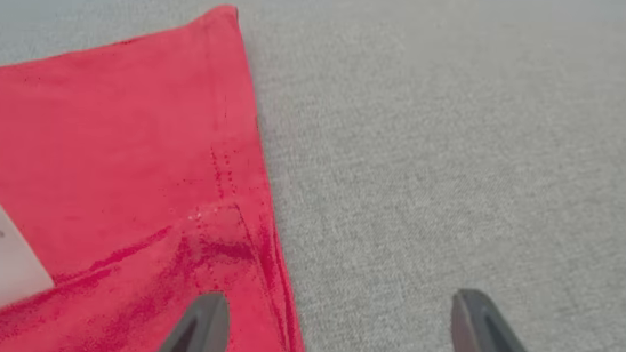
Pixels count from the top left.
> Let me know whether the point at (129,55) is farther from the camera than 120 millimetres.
Yes.
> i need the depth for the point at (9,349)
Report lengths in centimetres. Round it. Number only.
15
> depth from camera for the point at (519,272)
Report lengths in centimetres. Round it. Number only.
16
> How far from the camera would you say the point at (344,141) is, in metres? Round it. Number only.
0.21
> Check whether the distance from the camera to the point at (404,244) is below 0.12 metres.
No.
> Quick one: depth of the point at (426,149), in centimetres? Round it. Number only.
20
